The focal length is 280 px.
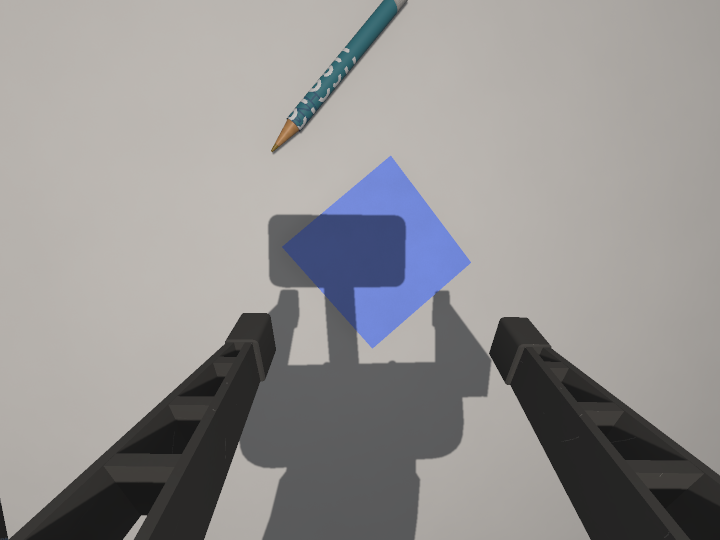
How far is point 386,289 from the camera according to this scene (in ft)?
0.63

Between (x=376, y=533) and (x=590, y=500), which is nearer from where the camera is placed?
(x=590, y=500)

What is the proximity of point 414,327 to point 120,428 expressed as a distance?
8.01 inches

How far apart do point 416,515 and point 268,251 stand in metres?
0.23

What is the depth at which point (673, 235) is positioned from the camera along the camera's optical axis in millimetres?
224

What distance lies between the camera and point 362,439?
0.21 meters

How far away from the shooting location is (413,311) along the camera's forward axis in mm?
196

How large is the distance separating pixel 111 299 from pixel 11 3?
165 mm

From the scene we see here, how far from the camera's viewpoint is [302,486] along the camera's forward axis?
20.3 cm

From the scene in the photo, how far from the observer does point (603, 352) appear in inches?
8.93

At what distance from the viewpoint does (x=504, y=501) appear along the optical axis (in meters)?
0.23

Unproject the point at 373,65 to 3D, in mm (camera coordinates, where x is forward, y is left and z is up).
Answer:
(179, -9, 130)

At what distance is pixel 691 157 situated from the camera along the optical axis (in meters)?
0.22

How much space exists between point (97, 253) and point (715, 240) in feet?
1.49

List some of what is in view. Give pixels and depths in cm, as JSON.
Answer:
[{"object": "pen", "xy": [339, 69], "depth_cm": 16.7}, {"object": "tile", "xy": [378, 252], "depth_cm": 18.8}]

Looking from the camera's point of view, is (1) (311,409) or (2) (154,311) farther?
(1) (311,409)

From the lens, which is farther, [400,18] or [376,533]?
[376,533]

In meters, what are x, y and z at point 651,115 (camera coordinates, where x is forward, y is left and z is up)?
(0.210, -0.218, 0.115)
